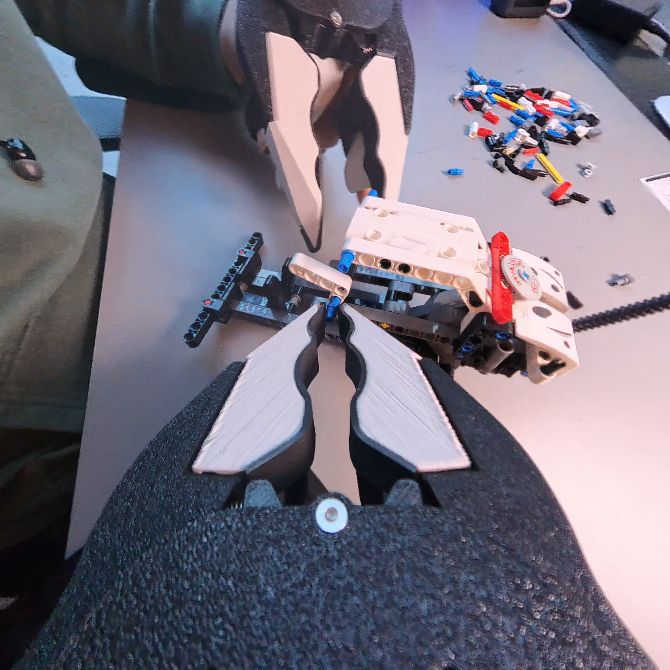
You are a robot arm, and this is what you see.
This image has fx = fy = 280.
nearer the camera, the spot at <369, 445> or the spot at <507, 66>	the spot at <369, 445>
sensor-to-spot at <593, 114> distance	31.7 cm
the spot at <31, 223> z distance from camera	15.9 cm
